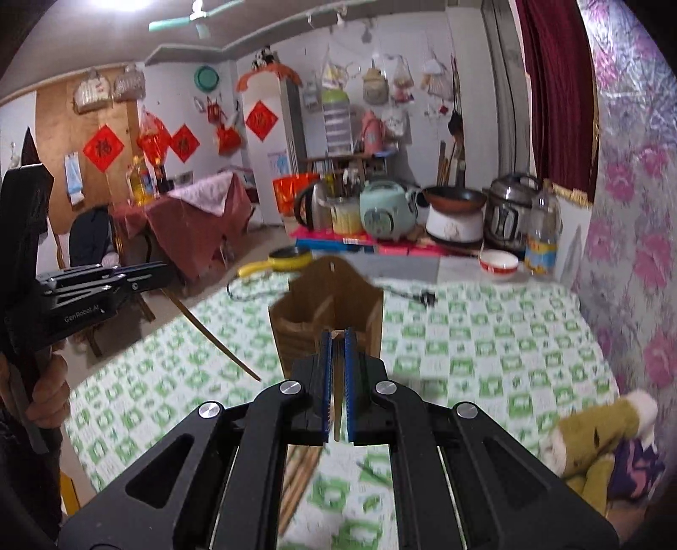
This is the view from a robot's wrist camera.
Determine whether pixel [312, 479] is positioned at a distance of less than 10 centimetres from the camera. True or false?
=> false
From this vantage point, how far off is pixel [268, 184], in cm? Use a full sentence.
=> The range from the camera to pixel [268, 184] is 259.8 centimetres.
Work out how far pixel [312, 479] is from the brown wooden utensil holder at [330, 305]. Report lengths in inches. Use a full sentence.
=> From pixel [312, 479] to the brown wooden utensil holder at [330, 305] it is 9.2 inches.
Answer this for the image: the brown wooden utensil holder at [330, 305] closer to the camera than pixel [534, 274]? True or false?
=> true
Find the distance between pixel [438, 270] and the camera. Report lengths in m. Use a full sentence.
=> Pixel [438, 270] sits 0.747 metres from the camera.
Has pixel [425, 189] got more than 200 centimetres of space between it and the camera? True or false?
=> false
